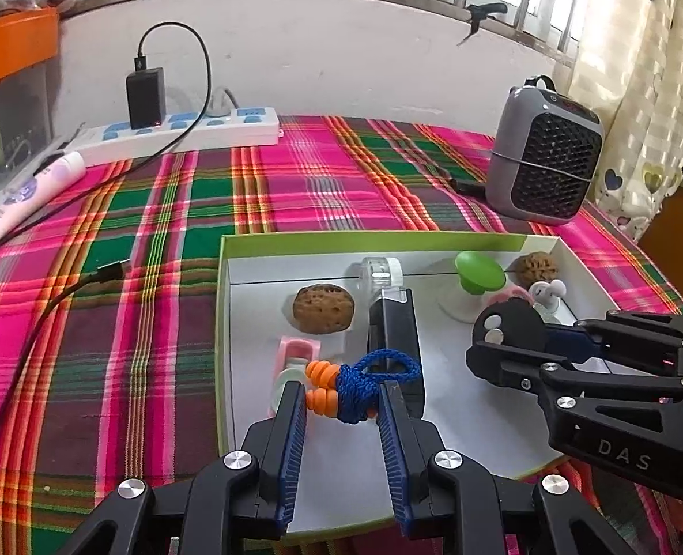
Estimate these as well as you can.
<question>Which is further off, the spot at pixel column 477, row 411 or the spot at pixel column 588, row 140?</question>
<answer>the spot at pixel column 588, row 140</answer>
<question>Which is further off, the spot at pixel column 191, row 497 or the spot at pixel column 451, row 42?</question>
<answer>the spot at pixel column 451, row 42</answer>
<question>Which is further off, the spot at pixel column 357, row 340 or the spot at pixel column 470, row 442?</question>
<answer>the spot at pixel column 357, row 340</answer>
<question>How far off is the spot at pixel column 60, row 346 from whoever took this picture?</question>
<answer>about 5.9 inches</answer>
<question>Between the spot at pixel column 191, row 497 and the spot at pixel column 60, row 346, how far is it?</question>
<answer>about 6.1 inches</answer>
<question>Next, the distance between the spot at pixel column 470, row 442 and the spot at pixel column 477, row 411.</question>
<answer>about 0.7 inches</answer>
